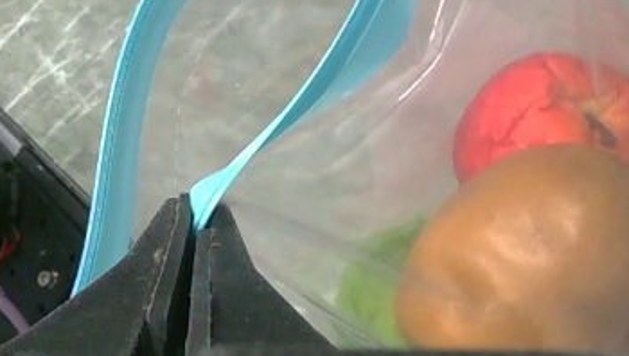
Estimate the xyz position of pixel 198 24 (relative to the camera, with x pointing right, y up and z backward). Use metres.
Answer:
(-0.076, 0.099, -0.494)

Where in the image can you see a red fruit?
[552,110]

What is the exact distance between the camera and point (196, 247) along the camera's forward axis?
0.12 metres

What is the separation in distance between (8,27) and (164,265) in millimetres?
549

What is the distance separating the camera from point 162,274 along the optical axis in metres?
0.10

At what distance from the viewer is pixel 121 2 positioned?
533 millimetres

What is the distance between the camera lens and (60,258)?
1.626 ft

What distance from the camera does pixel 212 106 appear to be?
47.5 cm

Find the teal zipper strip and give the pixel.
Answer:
(351, 60)

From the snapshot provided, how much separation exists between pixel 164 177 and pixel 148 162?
0.058ft

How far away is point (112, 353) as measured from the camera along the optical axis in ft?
0.25

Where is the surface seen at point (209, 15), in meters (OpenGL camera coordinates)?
(-0.068, 0.104, -0.490)

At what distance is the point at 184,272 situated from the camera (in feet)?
0.35

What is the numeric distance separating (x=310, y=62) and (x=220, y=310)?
0.37m

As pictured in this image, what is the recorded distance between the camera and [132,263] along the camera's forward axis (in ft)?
0.35
